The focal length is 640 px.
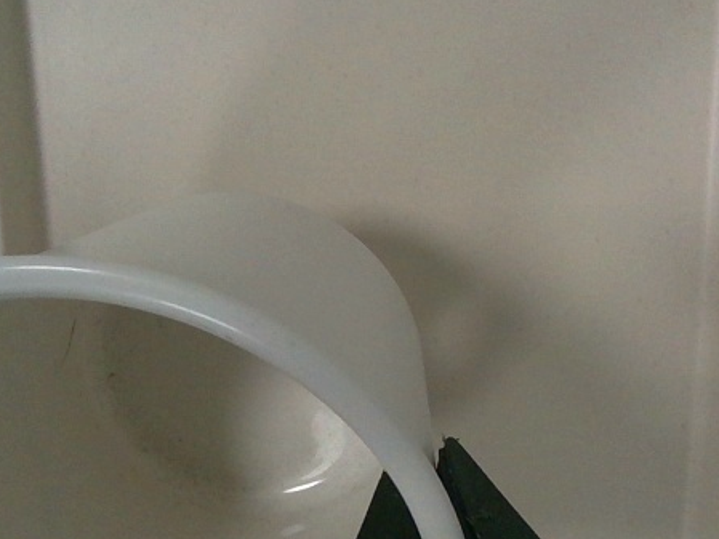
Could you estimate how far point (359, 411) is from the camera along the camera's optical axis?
6.9 centimetres

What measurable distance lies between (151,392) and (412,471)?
123mm

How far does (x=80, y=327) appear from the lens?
0.16m

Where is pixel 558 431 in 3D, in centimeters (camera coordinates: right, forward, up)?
(6.6, 21.1, -5.4)

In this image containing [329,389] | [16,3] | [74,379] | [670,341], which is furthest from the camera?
[670,341]

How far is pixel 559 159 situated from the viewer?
0.20 meters

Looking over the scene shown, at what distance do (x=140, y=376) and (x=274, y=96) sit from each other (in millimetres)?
92

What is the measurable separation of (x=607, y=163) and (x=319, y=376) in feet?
0.54

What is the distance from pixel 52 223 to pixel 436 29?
0.13 m

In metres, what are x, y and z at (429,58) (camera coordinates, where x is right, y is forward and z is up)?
(0.021, 0.198, 0.064)

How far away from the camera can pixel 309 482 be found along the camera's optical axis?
178mm

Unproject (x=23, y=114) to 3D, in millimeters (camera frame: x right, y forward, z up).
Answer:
(-101, 192, 47)

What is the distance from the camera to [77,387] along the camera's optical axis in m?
0.16

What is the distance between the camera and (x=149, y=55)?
193 mm

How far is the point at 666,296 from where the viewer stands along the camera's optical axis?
208 mm

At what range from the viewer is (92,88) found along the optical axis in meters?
0.19

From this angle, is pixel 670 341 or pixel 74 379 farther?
pixel 670 341

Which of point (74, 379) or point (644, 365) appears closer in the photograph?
point (74, 379)

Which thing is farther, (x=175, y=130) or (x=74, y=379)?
(x=175, y=130)

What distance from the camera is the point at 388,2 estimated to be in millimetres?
195

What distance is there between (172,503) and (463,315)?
0.340 ft

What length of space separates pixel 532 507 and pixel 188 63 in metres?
0.18

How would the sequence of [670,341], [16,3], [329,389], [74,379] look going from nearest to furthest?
[329,389] < [74,379] < [16,3] < [670,341]
